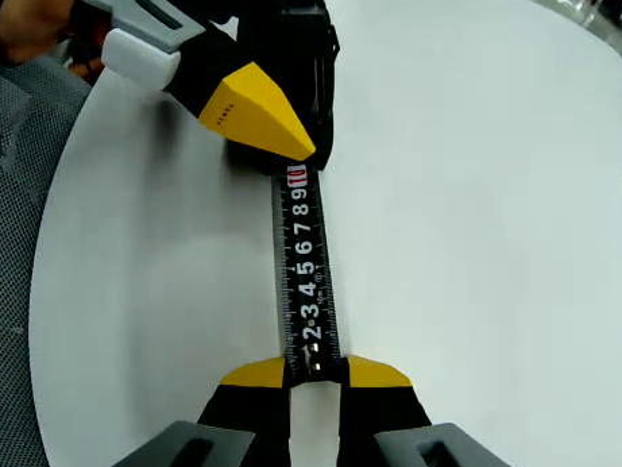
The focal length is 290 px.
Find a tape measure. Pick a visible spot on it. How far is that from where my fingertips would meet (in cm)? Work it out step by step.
Where the fingertips would meet: pixel (326, 345), depth ≈ 12.5 cm
Tape measure: pixel (312, 354), depth ≈ 10.6 cm
Forward = object depth - fingertip depth = 10.6 - 12.5 = -1.9 cm
Right of the fingertips ≈ -0.6 cm
Down from the fingertips ≈ -0.6 cm
Straight-line distance = sqrt(forward^2 + right^2 + down^2) = sqrt((-1.9)^2 + (-0.6)^2 + (-0.6)^2) = 2.1 cm
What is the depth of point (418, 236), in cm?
14.2
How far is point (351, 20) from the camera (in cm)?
21.2
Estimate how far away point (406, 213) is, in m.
0.147
